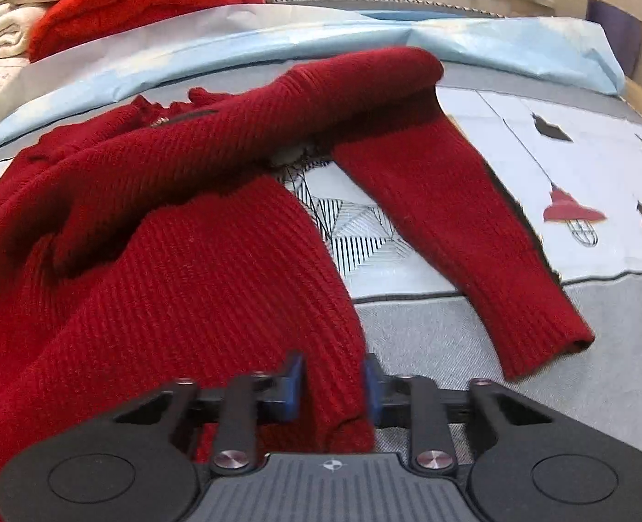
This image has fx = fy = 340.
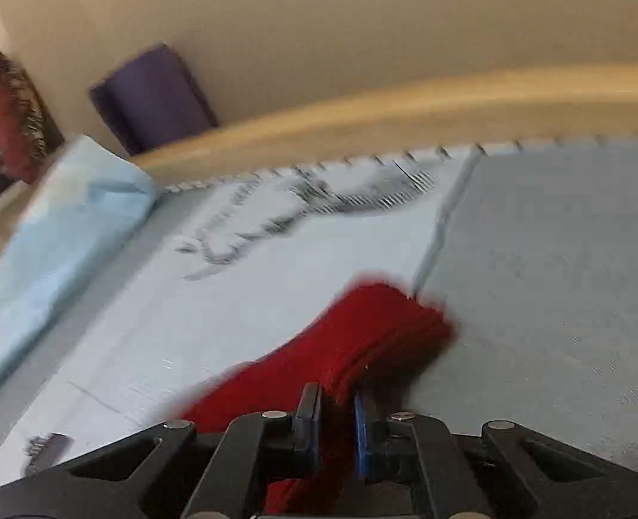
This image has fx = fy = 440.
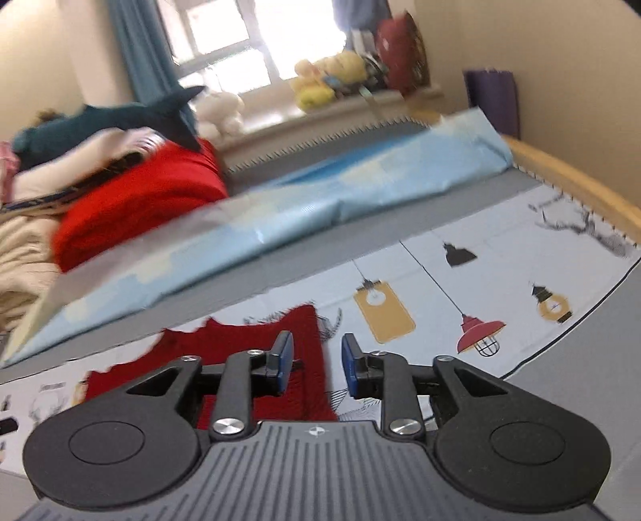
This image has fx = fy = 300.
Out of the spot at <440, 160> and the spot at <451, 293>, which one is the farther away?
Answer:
spot at <440, 160>
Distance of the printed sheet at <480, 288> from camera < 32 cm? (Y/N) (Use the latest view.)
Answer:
N
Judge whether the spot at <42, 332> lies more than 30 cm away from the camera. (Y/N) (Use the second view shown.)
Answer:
Y
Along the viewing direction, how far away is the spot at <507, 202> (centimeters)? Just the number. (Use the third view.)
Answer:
55.1
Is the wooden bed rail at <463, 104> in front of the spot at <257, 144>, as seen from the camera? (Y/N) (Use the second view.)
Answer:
Y
